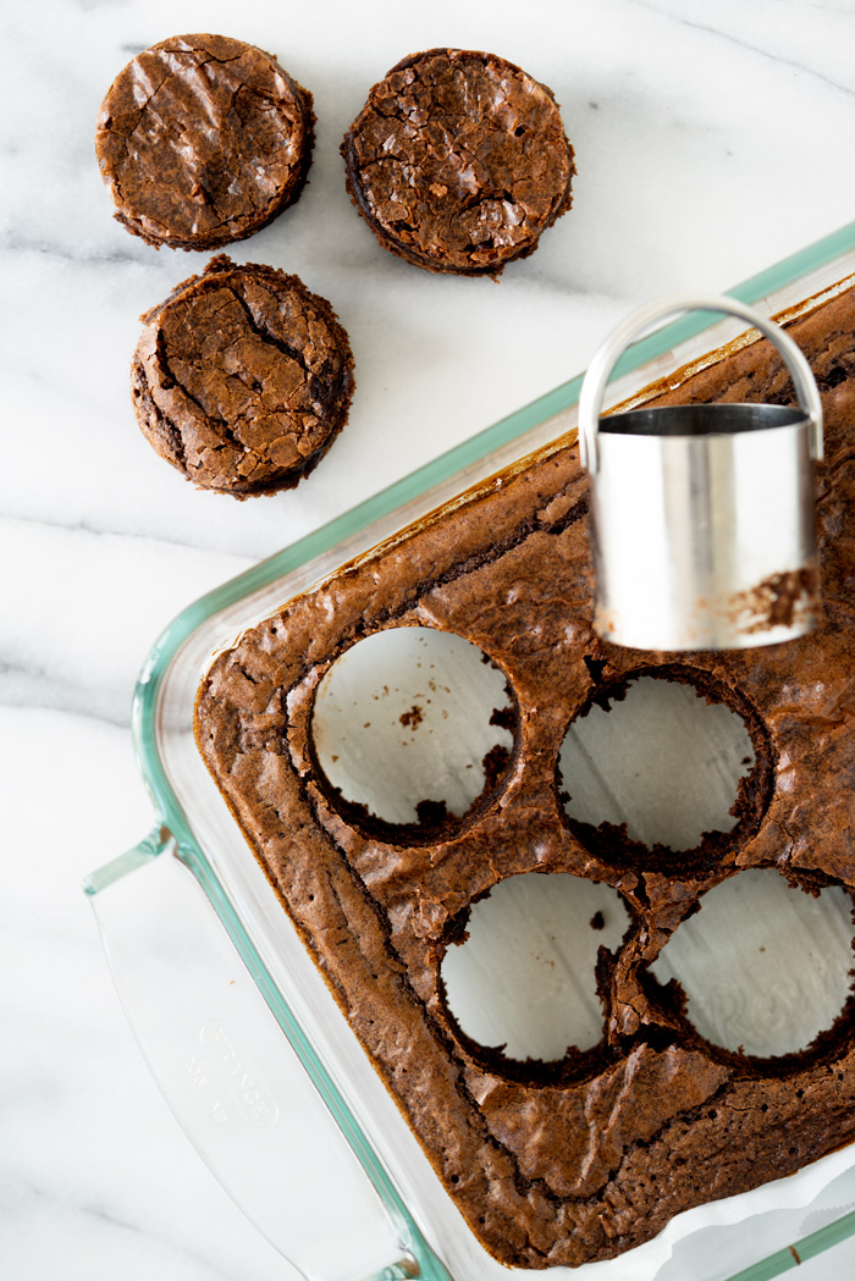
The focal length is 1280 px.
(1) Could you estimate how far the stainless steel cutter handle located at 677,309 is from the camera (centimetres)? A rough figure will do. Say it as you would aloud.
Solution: twenty-eight centimetres
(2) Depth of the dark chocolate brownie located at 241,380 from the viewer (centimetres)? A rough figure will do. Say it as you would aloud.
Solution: thirty-five centimetres
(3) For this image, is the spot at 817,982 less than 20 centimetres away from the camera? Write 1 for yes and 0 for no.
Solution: 0
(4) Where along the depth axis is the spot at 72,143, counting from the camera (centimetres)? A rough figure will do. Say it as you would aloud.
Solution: thirty-seven centimetres
